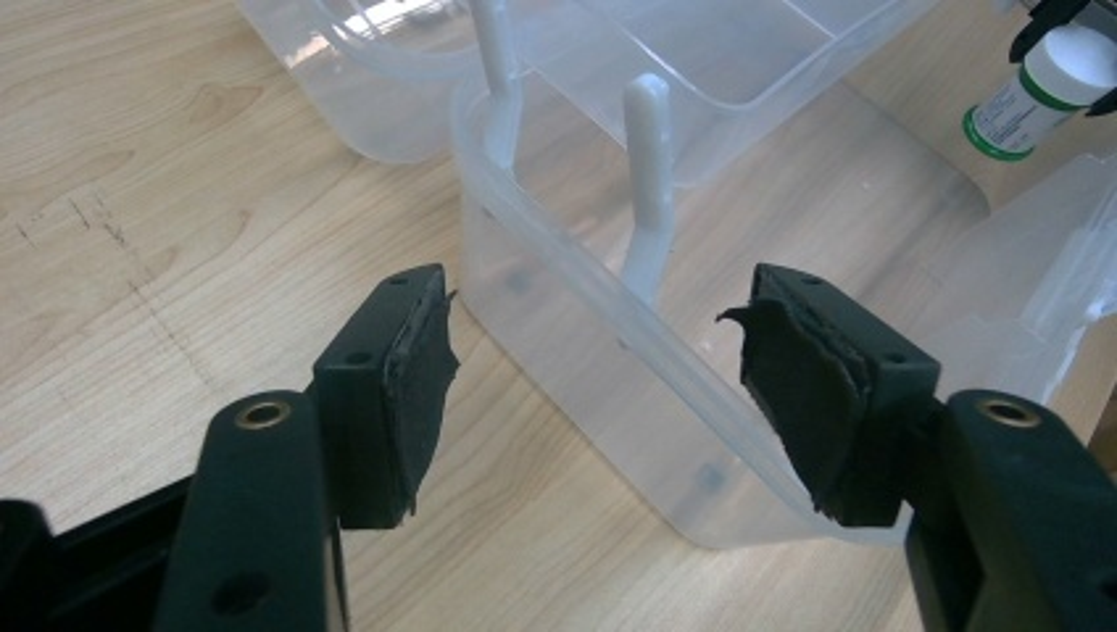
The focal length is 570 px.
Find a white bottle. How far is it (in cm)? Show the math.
Location: (1065, 77)
Opposite edges: (1020, 68), (1068, 117)
Size in the image = √((1068 − 1020)² + (117 − 68)²) = 69 px
Real size ≈ 3.4 cm
Distance = focal length × real size / size in the image = 570 × 3.4 / 69 = 28.1 cm
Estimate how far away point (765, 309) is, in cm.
10.4
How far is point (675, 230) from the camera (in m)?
0.298
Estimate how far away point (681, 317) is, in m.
0.276
